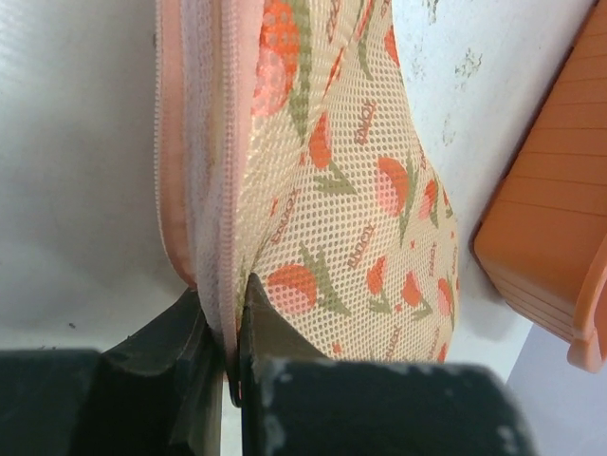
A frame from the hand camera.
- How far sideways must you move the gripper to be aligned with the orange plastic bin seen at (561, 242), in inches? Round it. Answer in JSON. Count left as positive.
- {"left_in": -10}
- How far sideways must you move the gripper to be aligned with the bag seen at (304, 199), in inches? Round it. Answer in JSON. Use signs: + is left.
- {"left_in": -1}
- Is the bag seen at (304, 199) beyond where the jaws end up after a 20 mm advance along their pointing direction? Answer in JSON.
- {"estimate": true}
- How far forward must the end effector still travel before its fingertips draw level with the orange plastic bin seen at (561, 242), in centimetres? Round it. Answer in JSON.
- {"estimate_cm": 12}
